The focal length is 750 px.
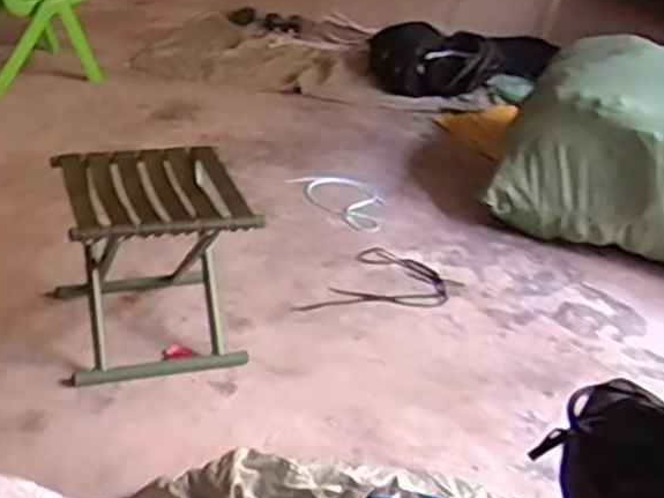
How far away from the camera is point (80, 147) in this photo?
6.370 ft

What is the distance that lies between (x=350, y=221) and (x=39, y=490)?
107.4cm

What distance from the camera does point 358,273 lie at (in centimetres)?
169.0

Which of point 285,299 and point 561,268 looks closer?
point 285,299

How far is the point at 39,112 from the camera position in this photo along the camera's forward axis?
209.6 cm

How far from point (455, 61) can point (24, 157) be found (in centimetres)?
160.0

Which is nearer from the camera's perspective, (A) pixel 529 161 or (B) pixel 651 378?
(B) pixel 651 378

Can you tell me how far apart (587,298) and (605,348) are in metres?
0.159

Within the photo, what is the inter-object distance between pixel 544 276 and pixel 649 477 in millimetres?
1197

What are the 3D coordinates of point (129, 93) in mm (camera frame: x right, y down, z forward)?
(-643, -500, 2323)

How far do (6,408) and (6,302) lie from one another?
0.270m

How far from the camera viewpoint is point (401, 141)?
2431 mm

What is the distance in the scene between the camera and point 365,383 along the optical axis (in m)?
1.386

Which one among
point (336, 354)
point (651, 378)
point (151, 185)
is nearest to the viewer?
point (151, 185)

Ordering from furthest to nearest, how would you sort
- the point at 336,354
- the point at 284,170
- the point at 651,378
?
1. the point at 284,170
2. the point at 651,378
3. the point at 336,354

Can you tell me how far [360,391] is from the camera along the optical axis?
136.4cm

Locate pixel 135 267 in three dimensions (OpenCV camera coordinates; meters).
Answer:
(-0.406, 0.039, 1.524)

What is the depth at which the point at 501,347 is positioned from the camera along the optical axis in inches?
61.82

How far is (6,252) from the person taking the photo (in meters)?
1.523

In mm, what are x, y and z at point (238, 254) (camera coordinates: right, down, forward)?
(-204, 12, 1628)

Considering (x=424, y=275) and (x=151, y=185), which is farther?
(x=424, y=275)

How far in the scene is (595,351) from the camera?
5.308 feet

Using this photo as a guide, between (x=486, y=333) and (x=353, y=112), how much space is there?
115.8cm
